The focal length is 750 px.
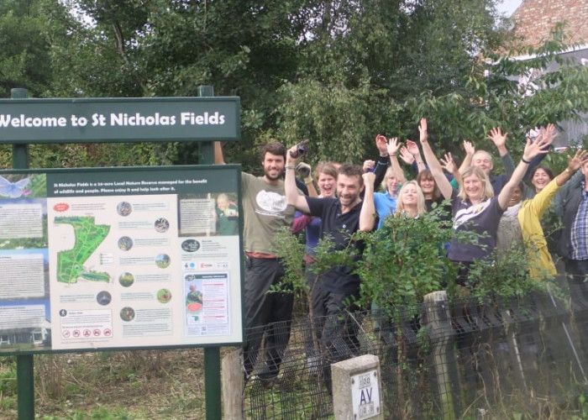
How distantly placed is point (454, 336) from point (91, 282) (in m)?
2.15

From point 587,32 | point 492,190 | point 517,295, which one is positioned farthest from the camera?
point 587,32

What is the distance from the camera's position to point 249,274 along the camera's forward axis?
605 cm

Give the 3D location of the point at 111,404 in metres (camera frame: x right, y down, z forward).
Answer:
(-1.42, 1.51, 5.86)

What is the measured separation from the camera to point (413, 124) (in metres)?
12.6

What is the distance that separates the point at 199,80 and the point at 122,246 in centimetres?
973

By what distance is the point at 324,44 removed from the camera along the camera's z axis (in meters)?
13.4

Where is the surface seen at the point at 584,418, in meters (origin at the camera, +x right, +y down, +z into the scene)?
(1.91, 1.38, 4.96)

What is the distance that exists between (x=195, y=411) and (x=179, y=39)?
9520mm

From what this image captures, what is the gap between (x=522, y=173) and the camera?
578 cm

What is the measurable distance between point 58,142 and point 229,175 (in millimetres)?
973

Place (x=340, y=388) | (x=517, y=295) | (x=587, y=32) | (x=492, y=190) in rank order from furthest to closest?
(x=587, y=32) > (x=492, y=190) > (x=517, y=295) > (x=340, y=388)

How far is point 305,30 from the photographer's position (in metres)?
14.5

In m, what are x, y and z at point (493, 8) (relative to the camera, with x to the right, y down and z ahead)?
(5.13, -5.17, 19.34)

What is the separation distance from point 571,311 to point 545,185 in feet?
5.70

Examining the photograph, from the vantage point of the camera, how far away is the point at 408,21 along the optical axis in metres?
14.1

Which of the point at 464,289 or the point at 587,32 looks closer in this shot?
the point at 464,289

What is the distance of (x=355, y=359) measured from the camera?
3549mm

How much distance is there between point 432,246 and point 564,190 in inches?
115

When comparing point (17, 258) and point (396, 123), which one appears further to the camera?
point (396, 123)

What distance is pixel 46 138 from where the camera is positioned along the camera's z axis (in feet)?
13.7

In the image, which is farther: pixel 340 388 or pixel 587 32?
pixel 587 32

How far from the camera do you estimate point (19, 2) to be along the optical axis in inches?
1262
